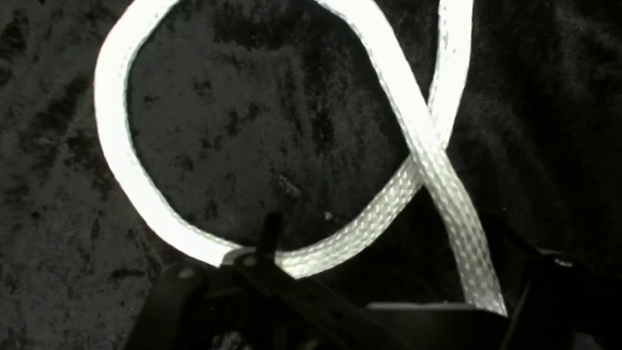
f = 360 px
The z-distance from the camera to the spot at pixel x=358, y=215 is 6.8 in.
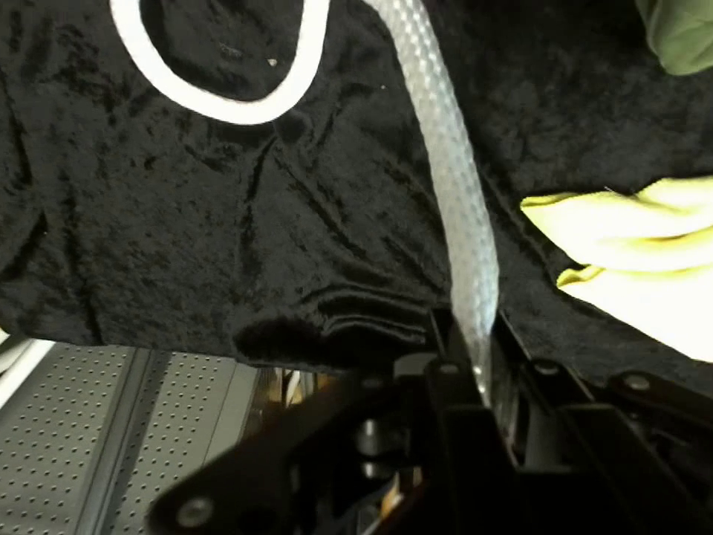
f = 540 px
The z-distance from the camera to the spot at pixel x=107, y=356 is 46.7 in.
